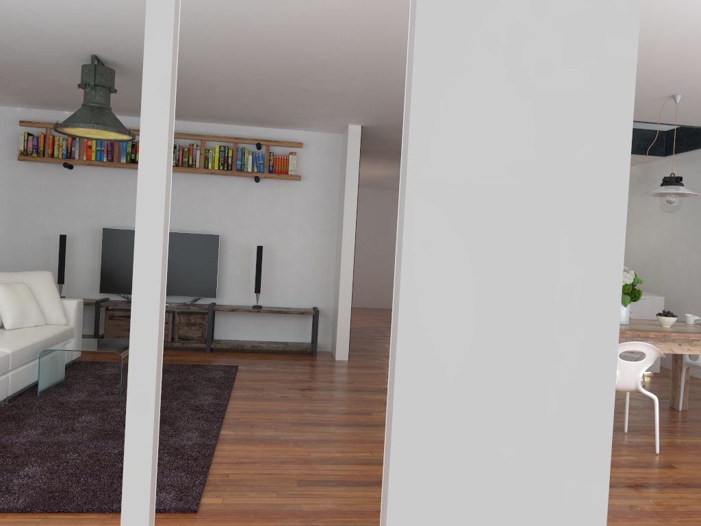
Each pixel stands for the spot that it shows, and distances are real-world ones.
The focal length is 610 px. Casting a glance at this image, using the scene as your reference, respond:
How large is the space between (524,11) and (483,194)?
632mm

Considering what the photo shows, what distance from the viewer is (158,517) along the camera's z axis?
8.46ft

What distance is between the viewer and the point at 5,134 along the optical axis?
651 centimetres

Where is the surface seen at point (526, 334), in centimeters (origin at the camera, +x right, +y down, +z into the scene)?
(60, 25, 208)

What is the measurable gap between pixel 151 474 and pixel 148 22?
1431mm

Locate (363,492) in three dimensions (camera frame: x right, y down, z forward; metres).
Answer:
(0.07, 1.12, 2.97)

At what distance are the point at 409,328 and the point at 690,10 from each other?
2.43 meters

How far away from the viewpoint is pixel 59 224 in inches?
260

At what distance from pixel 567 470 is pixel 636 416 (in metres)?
3.11

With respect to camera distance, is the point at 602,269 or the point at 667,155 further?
the point at 667,155

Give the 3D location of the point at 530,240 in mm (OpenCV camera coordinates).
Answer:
(617, -78, 2077)

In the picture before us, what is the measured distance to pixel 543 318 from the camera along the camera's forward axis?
6.86 feet

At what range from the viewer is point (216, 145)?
21.8 feet

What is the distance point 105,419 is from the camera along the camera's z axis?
12.6 feet

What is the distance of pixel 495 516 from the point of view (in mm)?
2087

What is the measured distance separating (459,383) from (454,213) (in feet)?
1.88

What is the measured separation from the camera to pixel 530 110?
81.2 inches

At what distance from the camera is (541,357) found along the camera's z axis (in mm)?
2092

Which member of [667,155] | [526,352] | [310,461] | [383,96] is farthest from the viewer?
[667,155]

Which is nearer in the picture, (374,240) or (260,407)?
(260,407)

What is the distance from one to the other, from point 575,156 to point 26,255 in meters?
6.21

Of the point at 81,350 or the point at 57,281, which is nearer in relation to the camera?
the point at 81,350

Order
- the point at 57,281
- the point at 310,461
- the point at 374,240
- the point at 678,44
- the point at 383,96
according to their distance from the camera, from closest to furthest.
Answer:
the point at 310,461, the point at 678,44, the point at 383,96, the point at 57,281, the point at 374,240
